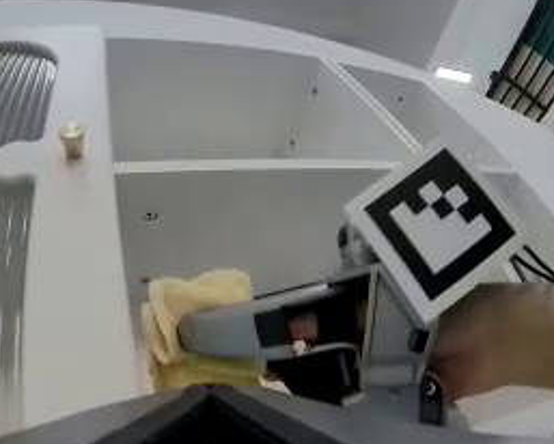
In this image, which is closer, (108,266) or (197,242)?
(108,266)

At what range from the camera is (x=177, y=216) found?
0.311 metres

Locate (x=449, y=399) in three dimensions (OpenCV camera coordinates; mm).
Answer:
(97, 95, 161)

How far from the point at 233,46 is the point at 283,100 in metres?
0.153

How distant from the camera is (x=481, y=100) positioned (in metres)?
1.687

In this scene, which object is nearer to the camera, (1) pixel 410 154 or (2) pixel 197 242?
(2) pixel 197 242

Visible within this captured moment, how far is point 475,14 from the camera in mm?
3789

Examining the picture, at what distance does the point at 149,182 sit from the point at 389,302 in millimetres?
211

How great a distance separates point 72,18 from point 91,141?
1.479 m

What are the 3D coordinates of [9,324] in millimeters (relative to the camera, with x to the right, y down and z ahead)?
(-143, 58, 135)

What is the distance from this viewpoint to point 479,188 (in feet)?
0.475

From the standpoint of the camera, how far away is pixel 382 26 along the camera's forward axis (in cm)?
405.4

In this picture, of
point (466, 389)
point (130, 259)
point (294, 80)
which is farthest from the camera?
point (294, 80)

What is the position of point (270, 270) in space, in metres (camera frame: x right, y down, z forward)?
(-0.009, 0.072, 0.485)

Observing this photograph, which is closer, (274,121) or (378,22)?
(274,121)

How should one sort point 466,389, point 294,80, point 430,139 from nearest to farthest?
1. point 466,389
2. point 294,80
3. point 430,139

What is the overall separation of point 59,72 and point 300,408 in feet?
1.268

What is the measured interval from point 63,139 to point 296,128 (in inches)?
21.13

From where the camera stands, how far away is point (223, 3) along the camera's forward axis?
3297 millimetres

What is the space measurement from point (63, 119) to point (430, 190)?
0.286 metres

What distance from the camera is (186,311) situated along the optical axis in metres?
0.199

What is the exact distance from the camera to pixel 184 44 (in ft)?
1.535

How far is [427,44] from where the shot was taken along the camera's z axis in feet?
13.807
